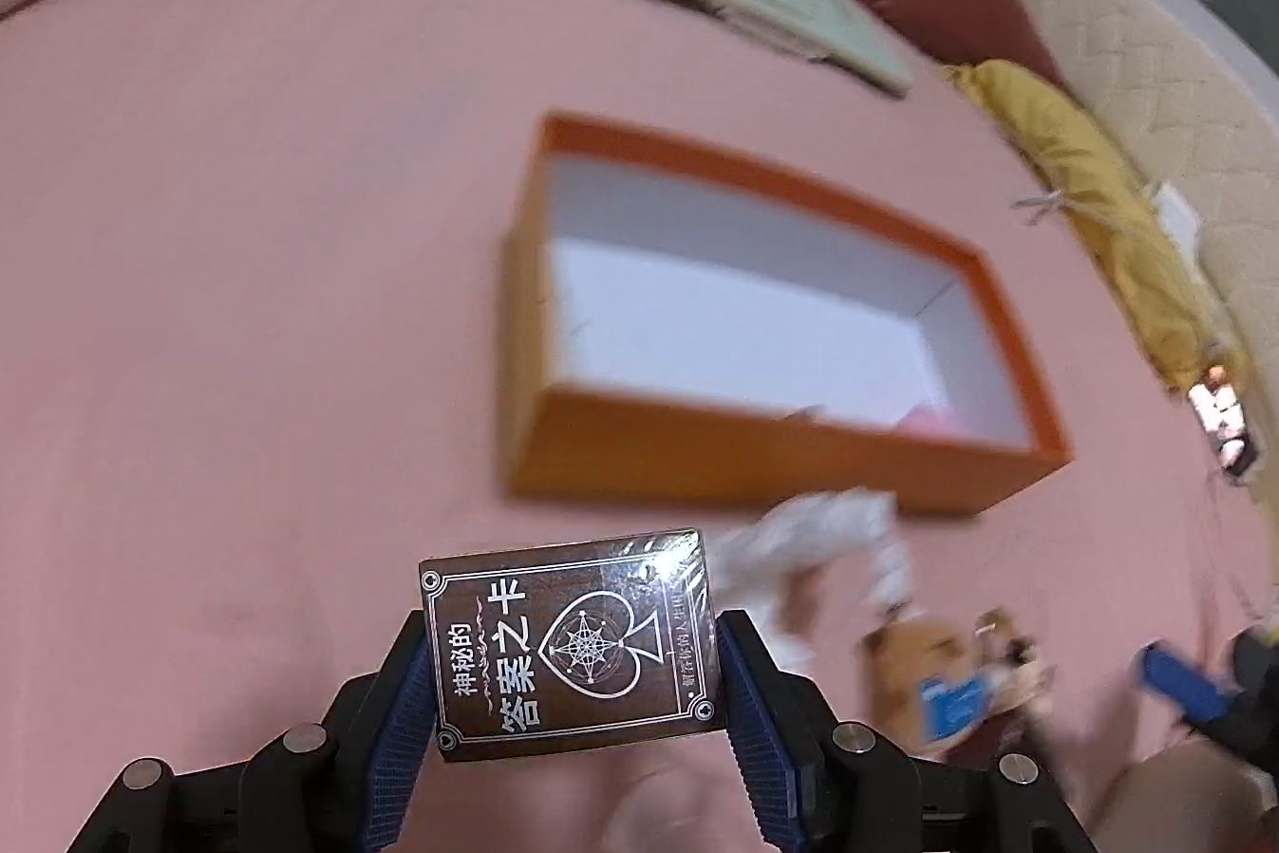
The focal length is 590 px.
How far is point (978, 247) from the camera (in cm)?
37.2
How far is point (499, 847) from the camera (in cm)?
14.1
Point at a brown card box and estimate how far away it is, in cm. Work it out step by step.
Location: (570, 644)
Endpoints: (434, 663), (713, 629)
Size in pixels = sqrt((713 - 434)^2 + (663 - 629)^2) = 281 px
Real size ≈ 4.9 cm
Depth = focal length * real size / size in pixels = 590 * 4.9 / 281 = 10.3 cm
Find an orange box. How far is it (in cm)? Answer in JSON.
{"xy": [723, 327], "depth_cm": 24.1}
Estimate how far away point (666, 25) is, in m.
0.402
